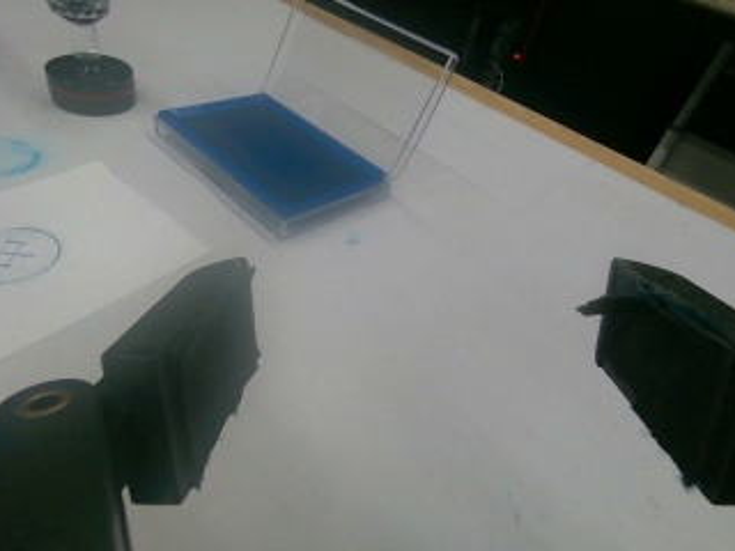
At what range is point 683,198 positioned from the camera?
1.473ft

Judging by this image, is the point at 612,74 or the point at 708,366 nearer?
the point at 708,366

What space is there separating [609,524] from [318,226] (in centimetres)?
20.3

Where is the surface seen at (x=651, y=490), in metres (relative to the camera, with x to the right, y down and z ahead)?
(0.116, 0.088, 0.198)

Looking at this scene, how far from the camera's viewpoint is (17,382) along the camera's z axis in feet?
0.621

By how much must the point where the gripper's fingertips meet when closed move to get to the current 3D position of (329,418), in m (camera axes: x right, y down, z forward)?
(-0.028, 0.051, 0.088)

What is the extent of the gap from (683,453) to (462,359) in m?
0.160

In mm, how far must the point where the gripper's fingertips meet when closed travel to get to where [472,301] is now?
161

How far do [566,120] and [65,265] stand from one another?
6.211ft

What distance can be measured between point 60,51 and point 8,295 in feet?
0.916

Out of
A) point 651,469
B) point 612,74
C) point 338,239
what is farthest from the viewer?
point 612,74

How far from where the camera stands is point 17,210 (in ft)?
0.848

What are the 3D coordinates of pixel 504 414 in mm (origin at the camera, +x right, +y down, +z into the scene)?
(60, 61, 215)

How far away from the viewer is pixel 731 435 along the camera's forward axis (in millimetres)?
66

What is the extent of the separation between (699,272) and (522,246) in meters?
0.128

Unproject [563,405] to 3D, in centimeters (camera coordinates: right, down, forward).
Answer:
(9.0, 5.9, 22.4)

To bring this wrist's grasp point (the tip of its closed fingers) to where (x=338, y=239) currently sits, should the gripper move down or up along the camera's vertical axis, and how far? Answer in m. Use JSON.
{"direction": "up", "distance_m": 0.027}

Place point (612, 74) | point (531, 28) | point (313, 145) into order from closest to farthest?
point (313, 145) → point (612, 74) → point (531, 28)

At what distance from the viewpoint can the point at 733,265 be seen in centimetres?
34.3

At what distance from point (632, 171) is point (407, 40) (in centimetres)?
28.6

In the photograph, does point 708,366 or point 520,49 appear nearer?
point 708,366

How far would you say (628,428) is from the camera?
0.721ft

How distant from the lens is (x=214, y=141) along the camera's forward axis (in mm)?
315

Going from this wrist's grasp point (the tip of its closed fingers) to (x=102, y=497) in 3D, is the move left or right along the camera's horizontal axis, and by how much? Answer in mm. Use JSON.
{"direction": "left", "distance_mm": 38}

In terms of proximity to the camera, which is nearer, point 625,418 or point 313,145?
point 625,418

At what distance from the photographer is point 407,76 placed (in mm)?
314

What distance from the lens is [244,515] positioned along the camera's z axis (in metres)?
0.167
